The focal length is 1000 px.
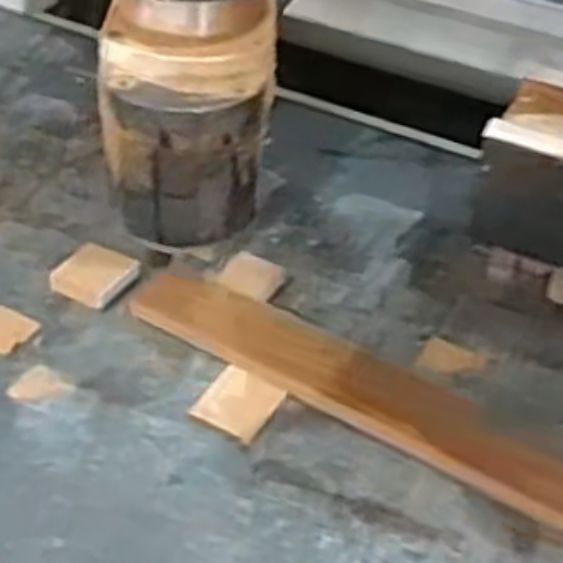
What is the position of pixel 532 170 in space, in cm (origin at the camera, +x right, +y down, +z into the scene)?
(10.4, -4.6, 41.1)

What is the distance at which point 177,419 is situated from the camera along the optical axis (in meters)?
0.55

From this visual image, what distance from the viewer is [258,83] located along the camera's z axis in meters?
0.42

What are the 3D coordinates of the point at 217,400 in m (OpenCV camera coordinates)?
(-0.036, 0.066, 0.564)

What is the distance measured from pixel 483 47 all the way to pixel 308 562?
1.379ft

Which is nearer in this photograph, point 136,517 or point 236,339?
point 136,517

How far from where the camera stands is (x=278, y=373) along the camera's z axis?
58.1 centimetres

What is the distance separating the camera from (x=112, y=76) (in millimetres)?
421

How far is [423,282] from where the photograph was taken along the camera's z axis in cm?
66.2

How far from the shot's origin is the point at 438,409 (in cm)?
57.3

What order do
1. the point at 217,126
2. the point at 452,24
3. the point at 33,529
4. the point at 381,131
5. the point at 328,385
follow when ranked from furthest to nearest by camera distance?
the point at 381,131 > the point at 452,24 > the point at 328,385 > the point at 33,529 > the point at 217,126

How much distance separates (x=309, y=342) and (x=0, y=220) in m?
0.24

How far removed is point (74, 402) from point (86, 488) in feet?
0.20

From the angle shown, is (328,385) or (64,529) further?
(328,385)

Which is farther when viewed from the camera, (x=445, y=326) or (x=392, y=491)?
(x=445, y=326)

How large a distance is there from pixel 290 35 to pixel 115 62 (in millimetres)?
369

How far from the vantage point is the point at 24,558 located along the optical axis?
48.1 cm

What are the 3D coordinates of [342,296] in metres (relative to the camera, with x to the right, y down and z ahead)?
(0.039, 0.009, 0.648)

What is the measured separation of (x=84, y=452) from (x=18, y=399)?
5.7 centimetres

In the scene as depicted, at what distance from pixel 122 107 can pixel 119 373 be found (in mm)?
208

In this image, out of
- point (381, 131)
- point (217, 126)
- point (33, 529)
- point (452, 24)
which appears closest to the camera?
point (217, 126)

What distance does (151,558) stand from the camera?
485mm

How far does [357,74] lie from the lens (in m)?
0.82
